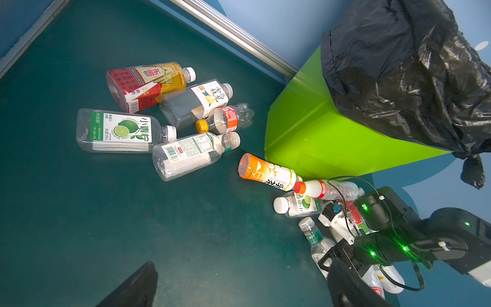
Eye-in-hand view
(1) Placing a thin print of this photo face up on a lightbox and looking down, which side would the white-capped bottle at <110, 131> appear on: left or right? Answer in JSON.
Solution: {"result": "left"}
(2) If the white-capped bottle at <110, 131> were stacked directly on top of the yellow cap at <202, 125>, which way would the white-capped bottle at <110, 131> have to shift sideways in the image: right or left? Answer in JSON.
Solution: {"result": "right"}
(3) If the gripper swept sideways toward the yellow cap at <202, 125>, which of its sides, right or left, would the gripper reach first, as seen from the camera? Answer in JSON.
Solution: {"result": "right"}
